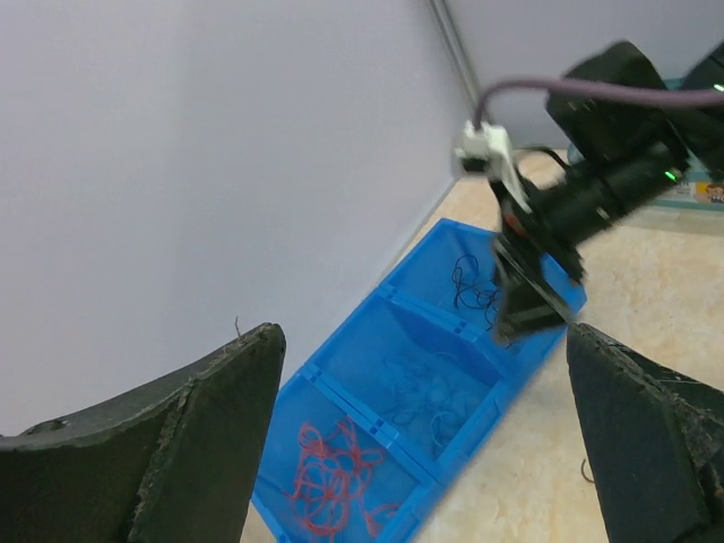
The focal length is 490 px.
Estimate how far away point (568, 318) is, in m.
0.396
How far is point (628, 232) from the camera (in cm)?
73.4
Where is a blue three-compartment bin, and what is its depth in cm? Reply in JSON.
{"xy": [410, 378], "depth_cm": 71.7}
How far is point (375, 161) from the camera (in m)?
0.894
